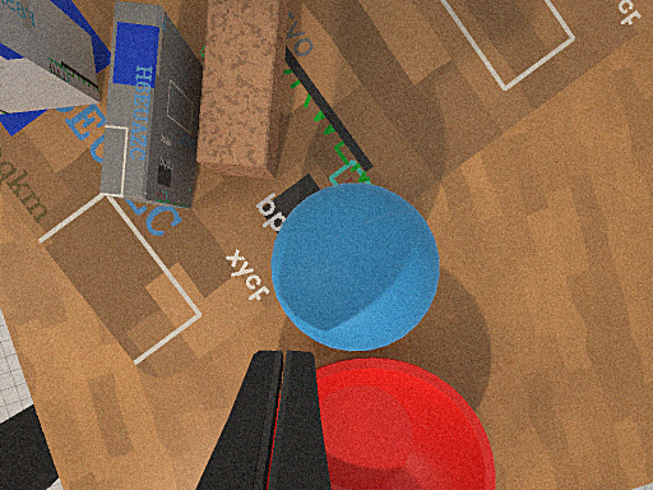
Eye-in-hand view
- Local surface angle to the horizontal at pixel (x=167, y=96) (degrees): 90°
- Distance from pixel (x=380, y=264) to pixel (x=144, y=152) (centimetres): 8 centimetres
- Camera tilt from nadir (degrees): 2°
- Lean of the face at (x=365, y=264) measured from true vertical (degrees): 82°
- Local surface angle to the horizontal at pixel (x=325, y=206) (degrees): 51°
